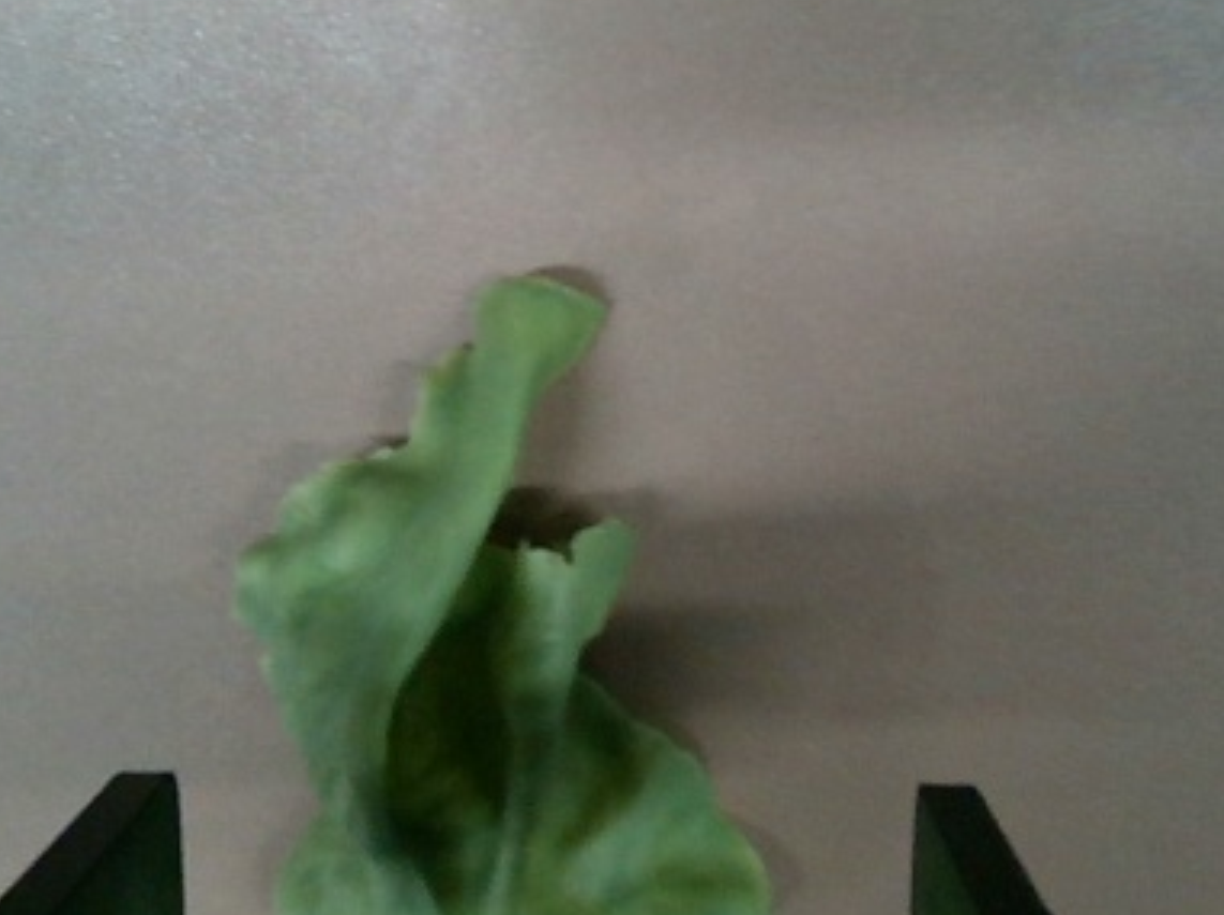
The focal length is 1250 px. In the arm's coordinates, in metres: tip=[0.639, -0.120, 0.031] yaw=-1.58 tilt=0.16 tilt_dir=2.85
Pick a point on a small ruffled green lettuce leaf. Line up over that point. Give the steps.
Small ruffled green lettuce leaf: at (522, 865)
Where the gripper would land: (556, 801)
Offset right in the image ≈ -0.005 m
Offset up in the image ≈ -0.006 m
Image right, in the arm's axes = (cos(yaw), sin(yaw)) = (cos(-1.58), sin(-1.58)) = (-0.009, -1.000)
Image up, in the arm's axes = (-sin(yaw), cos(yaw)) = (1.000, -0.009)
Move = offset right * image right + offset up * image up = -0.005 * (-0.009, -1.000) + (-0.006) * (1.000, -0.009) = (-0.006, 0.005) m
Target = tip + move = (0.639, -0.120) + (-0.006, 0.005) = (0.633, -0.115) m
Distance to move = sqrt((-0.006)^2 + 0.005^2) = 0.008 m
Lined up to begin with (within 0.02 m)? 0.008 < 0.02, so yes
